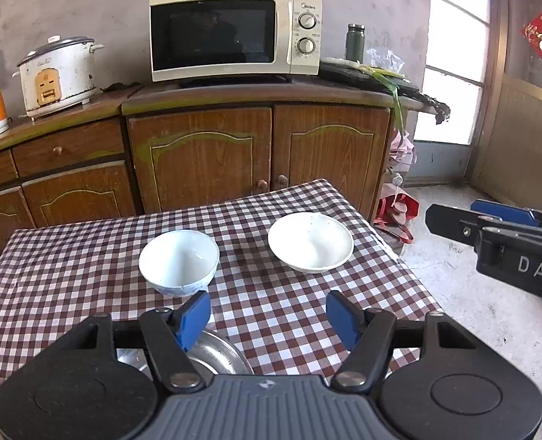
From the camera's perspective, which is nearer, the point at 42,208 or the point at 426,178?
the point at 42,208

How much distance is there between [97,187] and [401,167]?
42.09 inches

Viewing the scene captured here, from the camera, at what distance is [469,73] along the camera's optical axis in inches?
56.87

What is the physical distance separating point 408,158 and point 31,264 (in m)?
1.288

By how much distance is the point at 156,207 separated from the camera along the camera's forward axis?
750mm

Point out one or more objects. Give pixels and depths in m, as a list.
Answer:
- shallow white bowl (311,241): 0.542 m
- round steel plate (217,356): 0.328 m

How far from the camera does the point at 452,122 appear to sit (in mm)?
1671

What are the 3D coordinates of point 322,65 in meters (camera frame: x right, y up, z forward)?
(0.180, 0.542, 0.862)

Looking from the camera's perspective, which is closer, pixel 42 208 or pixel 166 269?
pixel 166 269

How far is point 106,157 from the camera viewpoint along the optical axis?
0.647 metres

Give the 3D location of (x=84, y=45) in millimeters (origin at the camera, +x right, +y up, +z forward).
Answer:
(-566, 545, 591)

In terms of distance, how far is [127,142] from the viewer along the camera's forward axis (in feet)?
2.160

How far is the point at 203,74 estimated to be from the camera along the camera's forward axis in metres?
0.658

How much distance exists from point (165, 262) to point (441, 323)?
1.442 feet

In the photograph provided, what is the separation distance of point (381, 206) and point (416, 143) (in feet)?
2.821

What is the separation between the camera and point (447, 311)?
2.995 feet

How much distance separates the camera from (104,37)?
0.793m

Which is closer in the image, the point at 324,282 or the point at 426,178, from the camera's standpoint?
the point at 324,282
